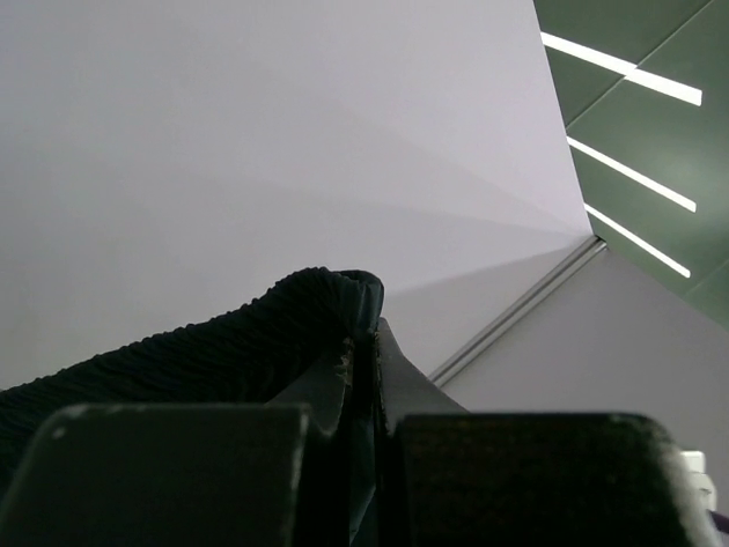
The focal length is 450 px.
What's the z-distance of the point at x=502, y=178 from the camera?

Depth: 697 millimeters.

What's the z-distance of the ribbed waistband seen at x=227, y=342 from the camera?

Depth: 145 millimeters.

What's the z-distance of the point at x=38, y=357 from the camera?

Depth: 509 millimeters.

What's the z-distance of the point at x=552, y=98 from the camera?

Depth: 641 millimeters.

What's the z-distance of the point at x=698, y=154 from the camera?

Depth: 1151 millimeters.

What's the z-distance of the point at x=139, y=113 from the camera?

Depth: 407 millimeters.

